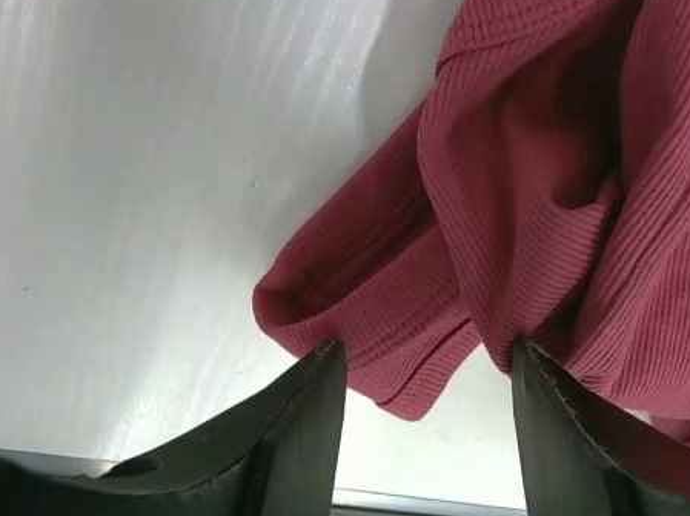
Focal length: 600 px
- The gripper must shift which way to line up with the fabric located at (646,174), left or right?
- Right
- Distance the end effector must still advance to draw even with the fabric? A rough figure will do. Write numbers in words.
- Two centimetres
